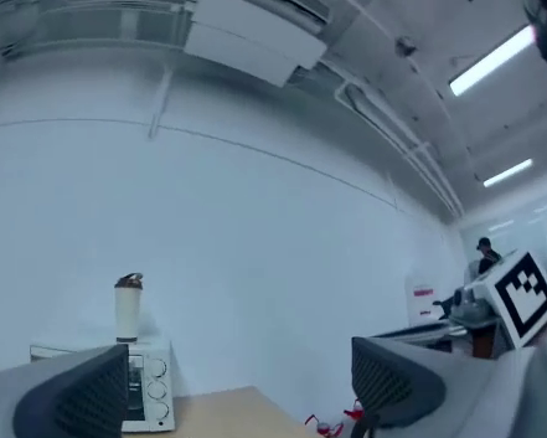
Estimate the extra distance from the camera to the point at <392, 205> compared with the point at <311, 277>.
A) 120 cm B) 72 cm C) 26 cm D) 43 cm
A)
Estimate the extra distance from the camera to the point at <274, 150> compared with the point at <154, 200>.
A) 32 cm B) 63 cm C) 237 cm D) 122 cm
B)
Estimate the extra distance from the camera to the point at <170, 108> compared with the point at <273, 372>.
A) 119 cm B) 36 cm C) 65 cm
B)
